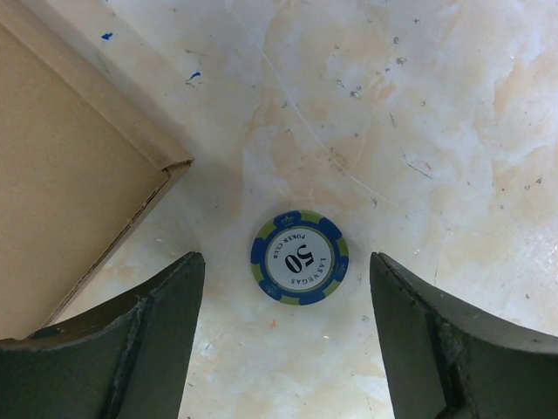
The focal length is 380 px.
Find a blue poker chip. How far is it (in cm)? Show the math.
Pixel: (299, 248)
Opposite edges: (250, 257), (348, 257)
Span in the image = 348 - 250 = 98 px
Physical span: about 4.0 cm
Depth = focal length * physical span / span in the image = 380 * 4.0 / 98 = 15.5 cm
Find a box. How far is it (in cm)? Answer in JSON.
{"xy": [44, 165], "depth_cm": 14.3}
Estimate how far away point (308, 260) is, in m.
0.156
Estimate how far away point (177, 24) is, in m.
0.137
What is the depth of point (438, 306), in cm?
8.8
